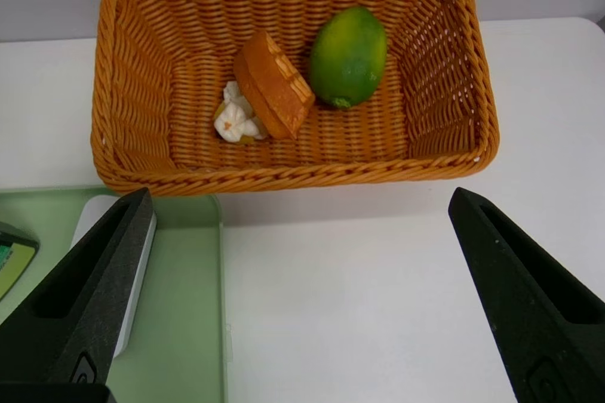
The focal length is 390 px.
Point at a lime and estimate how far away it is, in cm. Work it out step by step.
Location: (349, 54)
Opposite edges: (314, 44), (383, 69)
Span in the image = √((383 − 314)² + (69 − 44)²) = 73 px
Real span ≈ 6.0 cm
Distance from the camera = focal length × real span ÷ span in the image = 390 × 6.0 ÷ 73 = 32.1 cm
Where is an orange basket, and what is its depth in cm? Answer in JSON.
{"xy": [418, 135], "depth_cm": 34.7}
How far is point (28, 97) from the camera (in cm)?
38.4
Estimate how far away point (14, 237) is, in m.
0.306
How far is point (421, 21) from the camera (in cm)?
34.2
